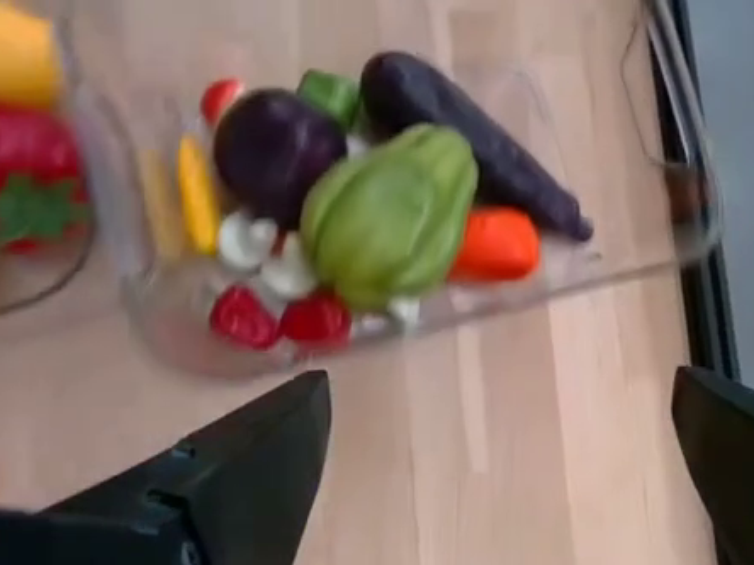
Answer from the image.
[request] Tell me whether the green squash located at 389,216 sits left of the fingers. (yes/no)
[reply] yes
